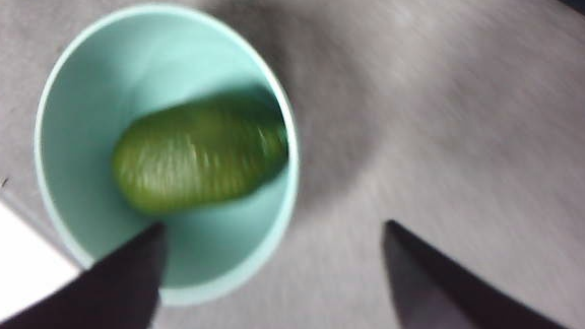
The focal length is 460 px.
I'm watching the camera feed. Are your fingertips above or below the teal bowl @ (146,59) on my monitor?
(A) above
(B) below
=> B
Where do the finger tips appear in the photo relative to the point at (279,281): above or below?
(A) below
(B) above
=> B
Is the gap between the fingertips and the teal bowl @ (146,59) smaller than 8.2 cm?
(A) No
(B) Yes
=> A
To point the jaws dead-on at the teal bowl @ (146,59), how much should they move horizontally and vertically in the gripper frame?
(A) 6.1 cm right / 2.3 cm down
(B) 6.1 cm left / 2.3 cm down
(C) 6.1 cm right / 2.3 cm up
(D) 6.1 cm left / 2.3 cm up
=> D
